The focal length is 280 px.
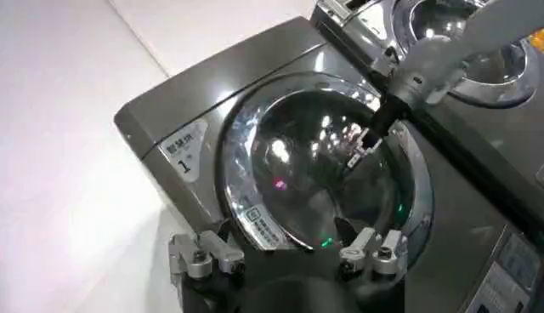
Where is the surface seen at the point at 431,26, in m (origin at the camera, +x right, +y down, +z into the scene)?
(0.616, -0.517, 1.080)

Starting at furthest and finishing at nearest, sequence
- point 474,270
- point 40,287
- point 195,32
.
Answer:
point 195,32 → point 40,287 → point 474,270

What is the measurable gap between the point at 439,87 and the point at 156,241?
1393mm

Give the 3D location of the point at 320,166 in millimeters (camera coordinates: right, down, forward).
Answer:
(130, 17, 775)

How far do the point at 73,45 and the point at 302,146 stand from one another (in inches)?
75.21

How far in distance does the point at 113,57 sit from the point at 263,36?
145.1cm

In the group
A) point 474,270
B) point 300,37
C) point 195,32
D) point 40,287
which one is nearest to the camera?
point 474,270

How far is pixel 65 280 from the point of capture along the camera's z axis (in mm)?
1296

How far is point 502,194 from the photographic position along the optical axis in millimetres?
779

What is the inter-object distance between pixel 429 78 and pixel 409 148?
26.7 cm

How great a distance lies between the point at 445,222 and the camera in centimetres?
72.9

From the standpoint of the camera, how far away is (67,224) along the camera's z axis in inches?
55.22

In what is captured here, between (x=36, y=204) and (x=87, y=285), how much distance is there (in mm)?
509

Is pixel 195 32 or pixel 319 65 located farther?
pixel 195 32

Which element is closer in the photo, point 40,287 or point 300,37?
point 300,37

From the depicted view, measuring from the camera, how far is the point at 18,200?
4.650ft

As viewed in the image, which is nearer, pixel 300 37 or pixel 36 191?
pixel 300 37

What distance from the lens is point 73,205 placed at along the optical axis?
144.4 centimetres

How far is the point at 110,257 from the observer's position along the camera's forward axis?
4.479 ft

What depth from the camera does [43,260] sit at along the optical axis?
1.32 meters

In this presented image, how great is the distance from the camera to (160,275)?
136.3cm

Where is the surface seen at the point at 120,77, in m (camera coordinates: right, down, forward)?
(-0.989, -0.533, 1.807)

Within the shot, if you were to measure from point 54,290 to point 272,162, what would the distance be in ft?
4.15
